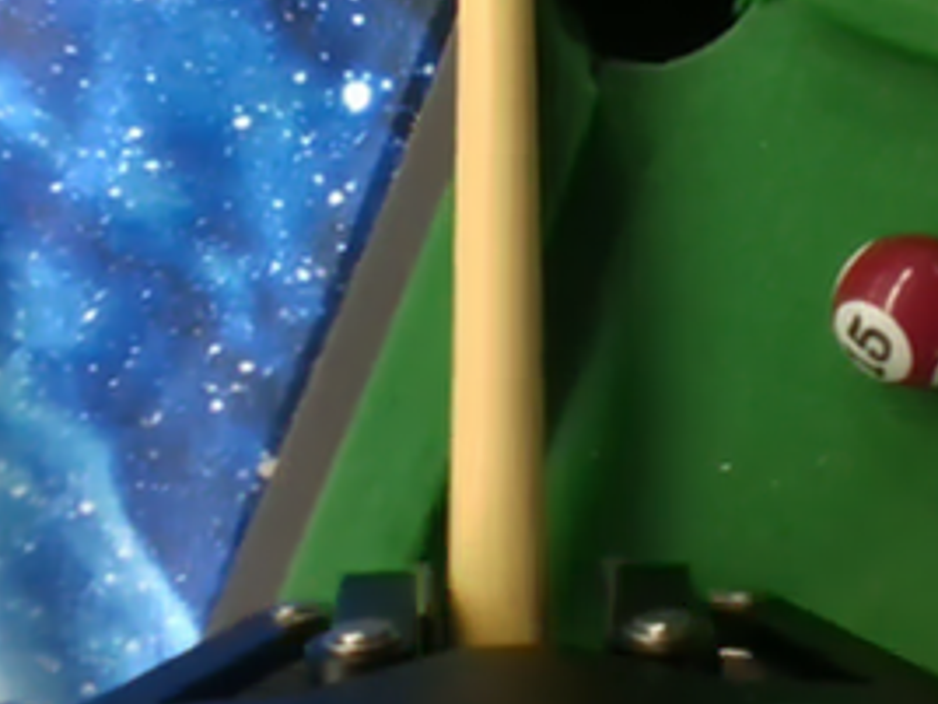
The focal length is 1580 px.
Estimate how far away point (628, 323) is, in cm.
27.1
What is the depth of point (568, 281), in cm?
27.3
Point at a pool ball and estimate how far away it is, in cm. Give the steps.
Location: (915, 323)
Edges: (913, 236), (913, 387)
Span in the image = 387 - 236 = 151 px
Actual span ≈ 2.4 cm
Depth = focal length * actual span / span in the image = 1580 * 2.4 / 151 = 25.1 cm
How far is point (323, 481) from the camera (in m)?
0.254
